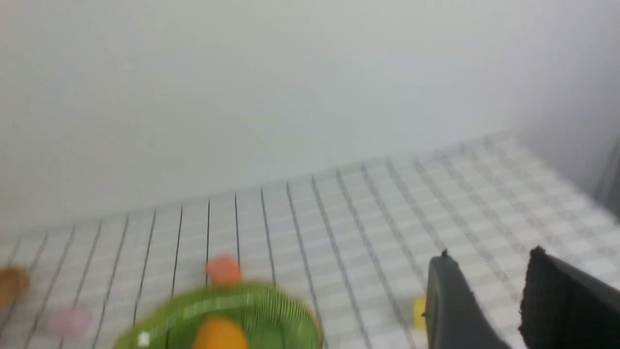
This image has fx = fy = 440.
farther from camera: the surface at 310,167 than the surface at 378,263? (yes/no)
Yes.
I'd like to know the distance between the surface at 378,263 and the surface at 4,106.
Somewhere around 64.0 centimetres.
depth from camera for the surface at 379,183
86.4 centimetres from the camera.
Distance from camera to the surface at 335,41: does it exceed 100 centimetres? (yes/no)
No.
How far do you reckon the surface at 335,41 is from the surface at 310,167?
Approximately 24.7 centimetres.
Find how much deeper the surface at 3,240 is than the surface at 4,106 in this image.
My estimate is 14.4 centimetres.
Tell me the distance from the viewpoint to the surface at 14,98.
About 69.4 centimetres from the camera.
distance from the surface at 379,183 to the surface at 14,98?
Best guess: 63.6 centimetres.
